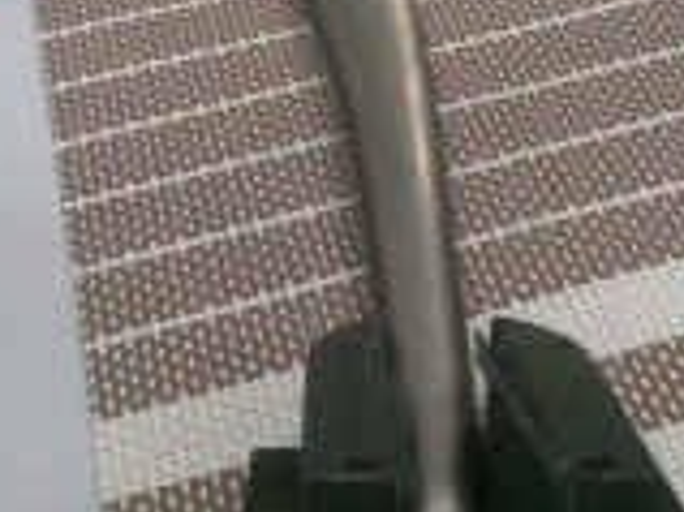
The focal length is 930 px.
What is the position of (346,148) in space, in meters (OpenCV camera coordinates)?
(0.001, -0.015, 0.138)

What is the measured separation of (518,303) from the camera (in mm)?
118

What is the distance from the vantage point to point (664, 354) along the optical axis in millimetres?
118

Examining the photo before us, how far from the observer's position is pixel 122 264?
0.13 meters

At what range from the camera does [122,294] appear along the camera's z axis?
0.13 meters

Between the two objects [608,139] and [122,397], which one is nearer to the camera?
[122,397]

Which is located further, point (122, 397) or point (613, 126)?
point (613, 126)

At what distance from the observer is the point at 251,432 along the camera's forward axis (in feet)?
0.37

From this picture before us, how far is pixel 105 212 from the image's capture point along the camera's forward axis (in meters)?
0.14

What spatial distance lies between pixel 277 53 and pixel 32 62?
4.1cm

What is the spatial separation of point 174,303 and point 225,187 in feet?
0.07

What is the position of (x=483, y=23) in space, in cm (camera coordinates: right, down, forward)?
(2.3, -3.8, 15.7)

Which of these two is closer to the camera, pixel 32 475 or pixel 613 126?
pixel 32 475

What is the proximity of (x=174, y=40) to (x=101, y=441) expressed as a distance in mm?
74

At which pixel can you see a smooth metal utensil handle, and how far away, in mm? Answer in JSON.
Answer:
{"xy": [402, 157], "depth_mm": 127}

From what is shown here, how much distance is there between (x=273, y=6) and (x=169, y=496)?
0.294ft

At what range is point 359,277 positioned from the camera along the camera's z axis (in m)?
0.12

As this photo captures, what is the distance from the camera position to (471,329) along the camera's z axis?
10.6 centimetres
